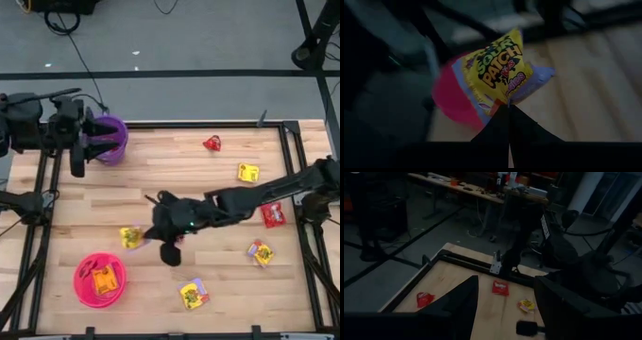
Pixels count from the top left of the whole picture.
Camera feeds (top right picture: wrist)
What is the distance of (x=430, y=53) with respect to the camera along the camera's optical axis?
46.4cm

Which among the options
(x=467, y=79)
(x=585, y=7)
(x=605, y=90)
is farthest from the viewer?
(x=585, y=7)

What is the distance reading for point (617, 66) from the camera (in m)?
0.353

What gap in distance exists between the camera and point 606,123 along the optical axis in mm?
289

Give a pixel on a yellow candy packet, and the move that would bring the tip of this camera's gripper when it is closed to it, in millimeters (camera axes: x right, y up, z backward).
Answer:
(500, 67), offset (-6, 31, 0)

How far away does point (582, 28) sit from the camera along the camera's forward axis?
17.45 inches

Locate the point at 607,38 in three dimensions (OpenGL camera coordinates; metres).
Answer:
(0.310, 0.126, -0.409)

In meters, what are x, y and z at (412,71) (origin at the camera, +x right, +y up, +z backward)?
(-0.313, 0.052, -0.578)

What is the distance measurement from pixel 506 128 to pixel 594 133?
29.3 cm

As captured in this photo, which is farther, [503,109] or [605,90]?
[605,90]

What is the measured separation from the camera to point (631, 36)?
393mm

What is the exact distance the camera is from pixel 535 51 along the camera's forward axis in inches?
17.89

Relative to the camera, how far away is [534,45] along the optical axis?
1.544ft

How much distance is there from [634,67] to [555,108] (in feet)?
0.674

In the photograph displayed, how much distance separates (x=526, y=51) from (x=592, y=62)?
0.580 ft

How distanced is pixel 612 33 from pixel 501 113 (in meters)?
0.489

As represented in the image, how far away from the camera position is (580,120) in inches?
12.05

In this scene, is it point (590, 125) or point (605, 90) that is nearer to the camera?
point (590, 125)
